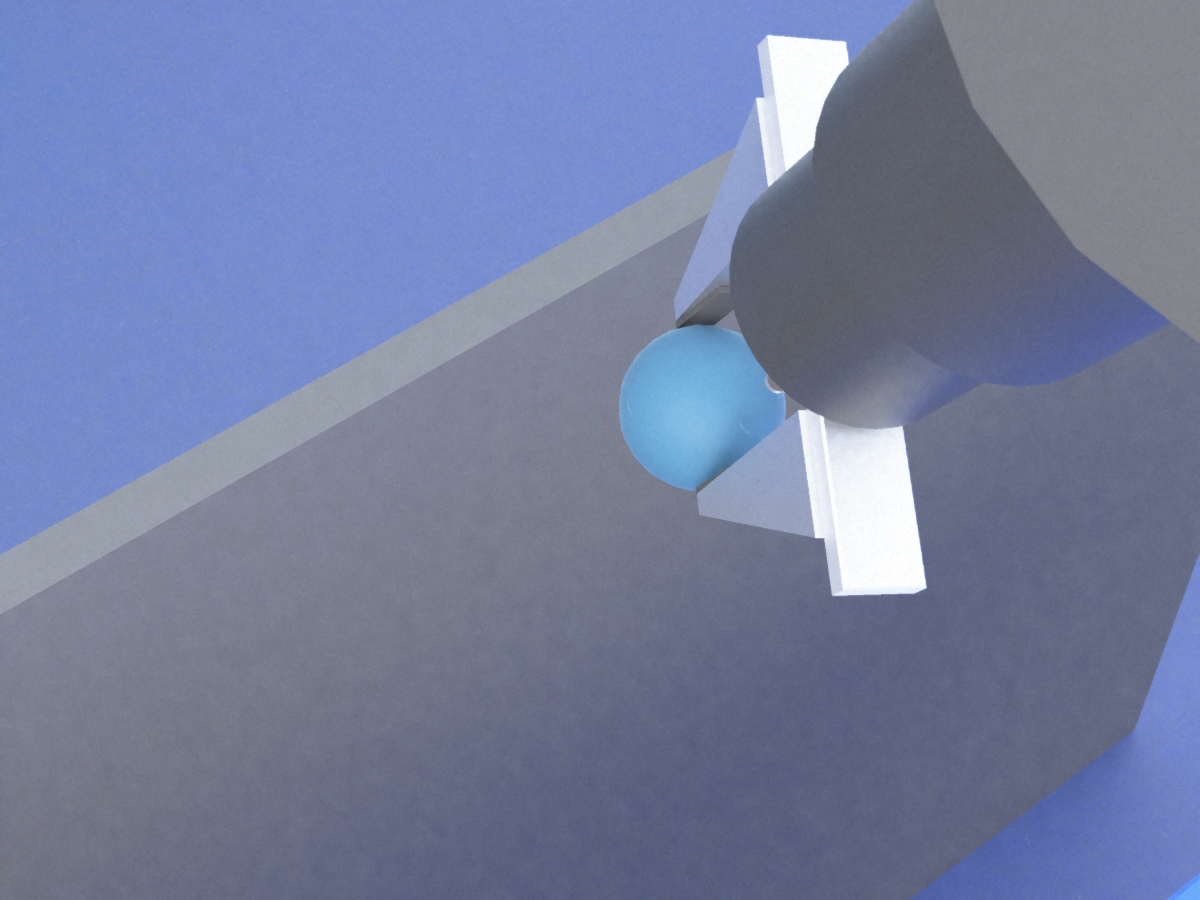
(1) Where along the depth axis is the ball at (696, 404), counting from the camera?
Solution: 47.7 centimeters
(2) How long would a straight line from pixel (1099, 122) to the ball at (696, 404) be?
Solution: 21.3 centimeters
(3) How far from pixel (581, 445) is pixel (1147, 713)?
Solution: 86.9 centimeters
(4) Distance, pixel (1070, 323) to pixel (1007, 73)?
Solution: 7.2 centimeters
